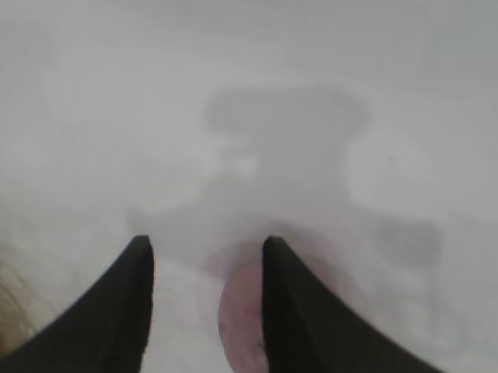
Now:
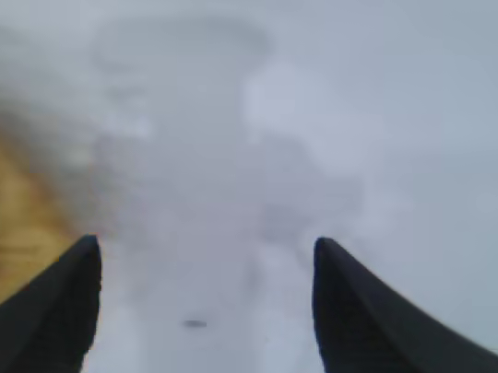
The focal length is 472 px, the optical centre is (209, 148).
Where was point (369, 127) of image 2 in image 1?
[265, 207]
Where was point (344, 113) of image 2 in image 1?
[241, 198]
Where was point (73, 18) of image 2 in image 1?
[9, 161]
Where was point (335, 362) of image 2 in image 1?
on the gripper
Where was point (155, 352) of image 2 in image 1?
out of view
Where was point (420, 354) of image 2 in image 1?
on the gripper
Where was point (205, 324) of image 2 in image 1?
out of view
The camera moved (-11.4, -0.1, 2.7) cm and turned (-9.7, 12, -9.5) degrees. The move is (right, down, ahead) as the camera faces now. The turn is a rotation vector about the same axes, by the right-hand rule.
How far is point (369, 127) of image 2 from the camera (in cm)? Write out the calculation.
Same point in image 1: (265, 207)
Lens distortion: small
Corrected for the turn = (265, 207) rotated by (9.7, -12, 9.5) degrees = (162, 127)
Disparity in x = 162 - 369 = -207 px
Pixels from centre = 162 - 209 = -47 px
Depth = (focal length · move right - pixels from centre · move ahead) / disparity = (472 · (-11.4) - (-47) · 2.7) / (-207) = (-5380.8 - (-126.9)) / (-207) = -5253.9 / (-207) = 25.4 cm
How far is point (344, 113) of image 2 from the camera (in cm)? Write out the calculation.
Same point in image 1: (241, 198)
Lens distortion: small
Corrected for the turn = (241, 198) rotated by (9.7, -12, 9.5) degrees = (140, 114)
Disparity in x = 140 - 344 = -204 px
Pixels from centre = 140 - 209 = -69 px
Depth = (focal length · move right - pixels from centre · move ahead) / disparity = (472 · (-11.4) - (-69) · 2.7) / (-204) = (-5380.8 - (-186.3)) / (-204) = -5194.5 / (-204) = 25.5 cm
